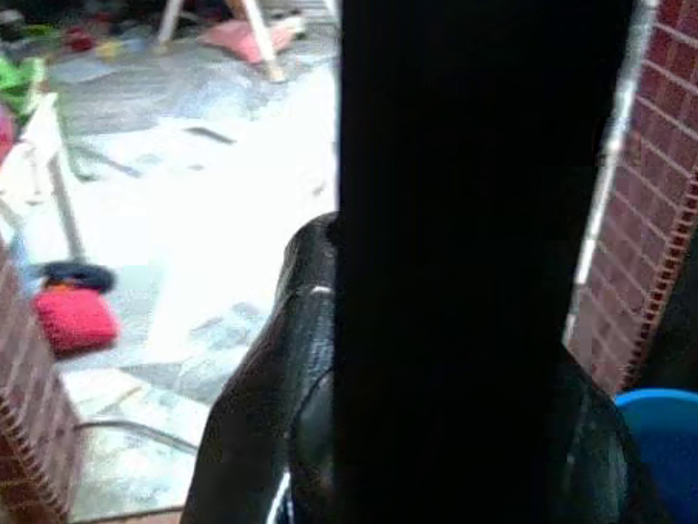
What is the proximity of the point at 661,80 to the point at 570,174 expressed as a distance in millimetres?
868

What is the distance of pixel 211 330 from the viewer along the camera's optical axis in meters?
1.24

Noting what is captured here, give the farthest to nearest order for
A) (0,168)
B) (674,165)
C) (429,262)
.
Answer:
(0,168) → (674,165) → (429,262)

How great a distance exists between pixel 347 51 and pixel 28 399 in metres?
0.93

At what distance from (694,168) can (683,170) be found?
0.066ft

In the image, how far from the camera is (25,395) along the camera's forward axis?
2.749 ft

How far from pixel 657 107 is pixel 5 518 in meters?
1.07

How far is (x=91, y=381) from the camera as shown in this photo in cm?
114.2

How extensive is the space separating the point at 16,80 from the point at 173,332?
1.764 feet

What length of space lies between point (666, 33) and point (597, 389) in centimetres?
85.9

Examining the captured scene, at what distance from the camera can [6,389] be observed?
0.78 m

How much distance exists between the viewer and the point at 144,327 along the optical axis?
124.7 centimetres

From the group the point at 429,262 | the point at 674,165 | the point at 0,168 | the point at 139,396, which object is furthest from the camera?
the point at 139,396

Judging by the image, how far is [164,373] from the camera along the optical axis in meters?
1.15

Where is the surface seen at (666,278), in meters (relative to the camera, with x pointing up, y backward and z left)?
(-0.022, -0.854, -0.434)

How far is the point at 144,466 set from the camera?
39.60 inches

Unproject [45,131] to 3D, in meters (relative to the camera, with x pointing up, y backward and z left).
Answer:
(0.238, -1.126, 0.553)

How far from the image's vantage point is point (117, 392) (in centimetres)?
112.2

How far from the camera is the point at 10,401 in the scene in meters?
0.79

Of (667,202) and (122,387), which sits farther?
(122,387)

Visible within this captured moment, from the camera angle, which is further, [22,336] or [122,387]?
[122,387]

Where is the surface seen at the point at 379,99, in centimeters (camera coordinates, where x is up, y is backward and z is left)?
(1.5, -5.5, -0.3)
